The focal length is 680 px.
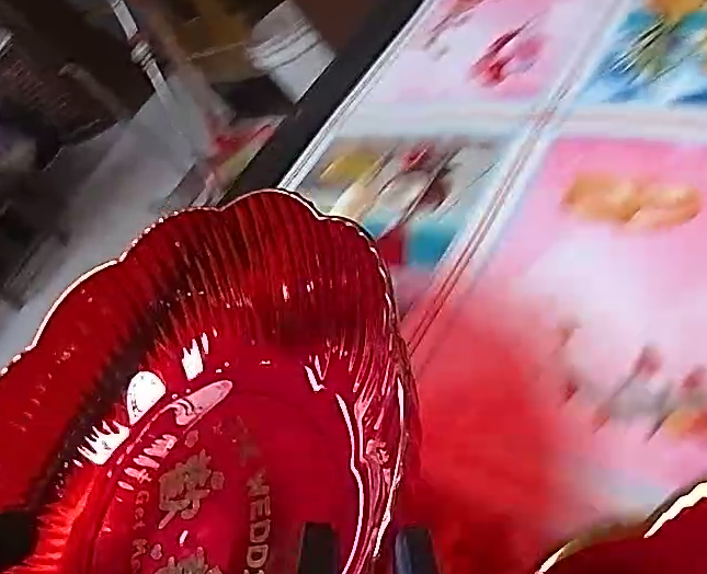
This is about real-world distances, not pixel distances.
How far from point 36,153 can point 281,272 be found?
3435 millimetres

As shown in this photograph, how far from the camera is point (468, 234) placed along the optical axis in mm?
263

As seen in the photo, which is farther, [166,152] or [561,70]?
[166,152]

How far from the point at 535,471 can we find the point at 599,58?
20.0cm

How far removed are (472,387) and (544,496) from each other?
0.160 ft

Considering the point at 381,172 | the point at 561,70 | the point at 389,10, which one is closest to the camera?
the point at 561,70

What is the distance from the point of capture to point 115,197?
2.887m

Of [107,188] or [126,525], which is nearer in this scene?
[126,525]

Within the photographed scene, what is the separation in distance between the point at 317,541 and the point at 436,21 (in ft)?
1.199

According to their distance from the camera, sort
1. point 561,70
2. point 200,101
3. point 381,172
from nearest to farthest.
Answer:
point 561,70 → point 381,172 → point 200,101

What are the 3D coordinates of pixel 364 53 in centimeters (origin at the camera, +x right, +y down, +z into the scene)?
(0.7, -15.6, 42.8)

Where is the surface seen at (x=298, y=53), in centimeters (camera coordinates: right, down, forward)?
(-15.8, -68.7, 188.4)

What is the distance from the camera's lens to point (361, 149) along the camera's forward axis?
35.2 centimetres

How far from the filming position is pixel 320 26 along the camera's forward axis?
1736mm

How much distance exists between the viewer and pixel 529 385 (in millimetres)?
204

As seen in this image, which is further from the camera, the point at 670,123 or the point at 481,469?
the point at 670,123

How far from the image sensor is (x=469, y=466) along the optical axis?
198mm

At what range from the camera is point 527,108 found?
0.961 feet

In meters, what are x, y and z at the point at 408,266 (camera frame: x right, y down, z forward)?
(0.022, -0.008, 0.272)

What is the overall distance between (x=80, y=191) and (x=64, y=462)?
3352mm

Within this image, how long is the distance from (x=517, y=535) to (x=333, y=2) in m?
1.656

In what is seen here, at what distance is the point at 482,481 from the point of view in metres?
0.193

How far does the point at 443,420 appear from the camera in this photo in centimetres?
21.6
